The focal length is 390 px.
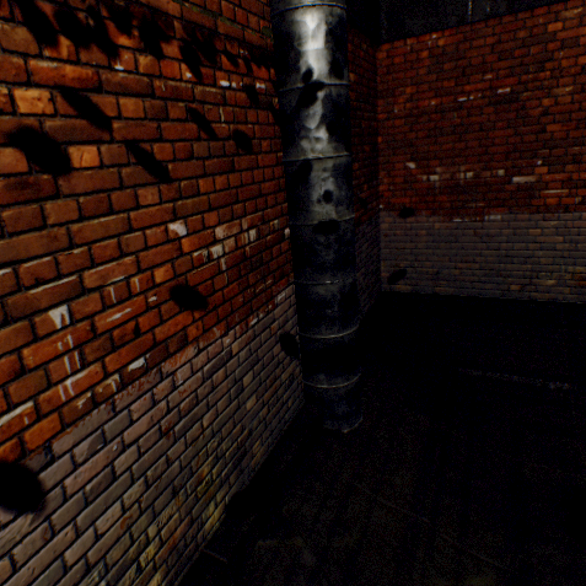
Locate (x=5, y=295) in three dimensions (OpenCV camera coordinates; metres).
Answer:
(-1.00, 0.01, 1.30)

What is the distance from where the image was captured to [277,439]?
3.35m

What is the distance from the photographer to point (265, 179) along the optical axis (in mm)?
2884

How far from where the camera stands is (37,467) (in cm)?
145

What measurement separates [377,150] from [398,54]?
124 centimetres

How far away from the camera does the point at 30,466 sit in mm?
1423

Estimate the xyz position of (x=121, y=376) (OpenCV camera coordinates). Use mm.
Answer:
(-806, 387, 1784)

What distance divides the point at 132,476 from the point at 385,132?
544 cm

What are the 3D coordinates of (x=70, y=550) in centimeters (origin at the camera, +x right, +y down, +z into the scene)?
(-94, 108, 161)

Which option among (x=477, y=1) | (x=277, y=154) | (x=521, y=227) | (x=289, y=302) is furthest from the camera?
(x=521, y=227)

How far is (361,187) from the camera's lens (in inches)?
203

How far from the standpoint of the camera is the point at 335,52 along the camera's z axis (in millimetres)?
2813

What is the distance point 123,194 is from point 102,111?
35 cm

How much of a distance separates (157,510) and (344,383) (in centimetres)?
200

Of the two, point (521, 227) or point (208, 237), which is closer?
point (208, 237)

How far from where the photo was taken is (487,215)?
5587 millimetres

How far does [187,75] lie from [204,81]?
0.15 m

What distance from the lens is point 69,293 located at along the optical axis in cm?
151

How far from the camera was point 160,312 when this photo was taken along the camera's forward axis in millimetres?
1987

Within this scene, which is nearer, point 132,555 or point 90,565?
point 90,565

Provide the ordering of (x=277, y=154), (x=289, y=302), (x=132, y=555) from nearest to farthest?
(x=132, y=555), (x=277, y=154), (x=289, y=302)

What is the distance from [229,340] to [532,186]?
471 centimetres

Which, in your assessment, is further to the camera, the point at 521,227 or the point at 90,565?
the point at 521,227
